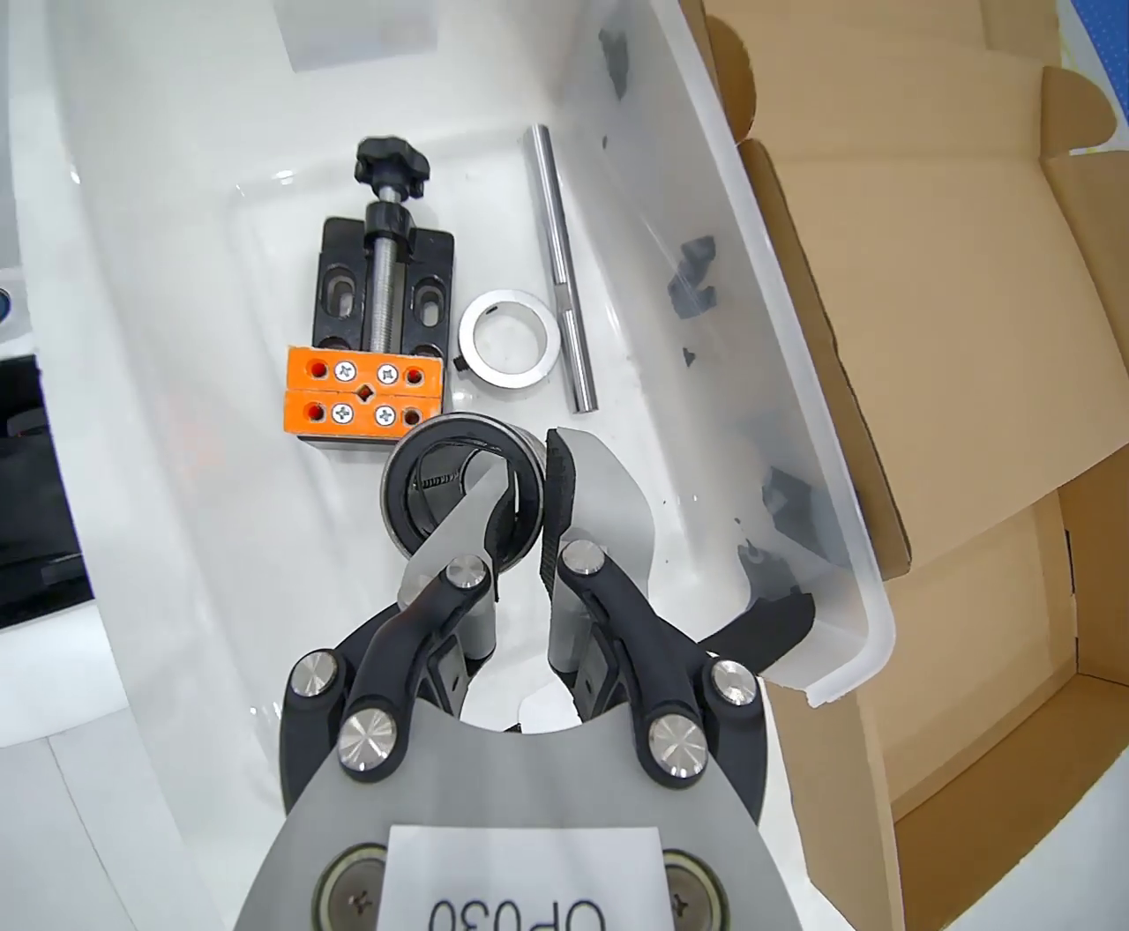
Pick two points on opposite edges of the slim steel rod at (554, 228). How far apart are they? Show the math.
Real size ≈ 15.7 cm
Endpoints: (536, 124), (586, 412)
Apparent size = √((586 - 536)² + (412 - 124)²) = 292 px
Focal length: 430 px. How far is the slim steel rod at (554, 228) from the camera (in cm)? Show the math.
Distance = focal length · real size / apparent size = 430 · 15.7 / 292 = 23.1 cm
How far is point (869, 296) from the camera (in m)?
0.212
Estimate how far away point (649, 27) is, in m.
0.144
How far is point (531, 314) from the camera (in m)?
0.219
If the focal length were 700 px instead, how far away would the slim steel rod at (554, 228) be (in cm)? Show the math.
Distance = focal length · real size / apparent size = 700 · 15.7 / 292 = 37.6 cm
